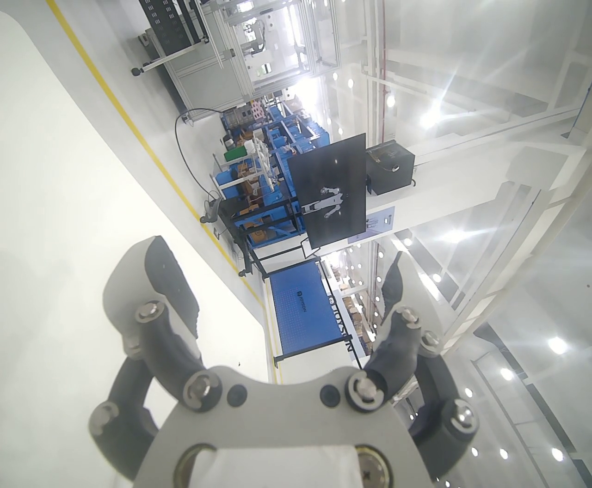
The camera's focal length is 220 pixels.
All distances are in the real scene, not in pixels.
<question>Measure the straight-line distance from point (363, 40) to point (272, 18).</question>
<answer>7.5 ft</answer>
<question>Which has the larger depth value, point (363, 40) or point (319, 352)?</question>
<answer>point (363, 40)</answer>
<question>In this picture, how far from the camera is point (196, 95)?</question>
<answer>8.7 ft</answer>
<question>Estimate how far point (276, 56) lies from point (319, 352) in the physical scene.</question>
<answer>13.8 ft</answer>
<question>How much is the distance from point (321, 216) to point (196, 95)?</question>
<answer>7.0 ft</answer>
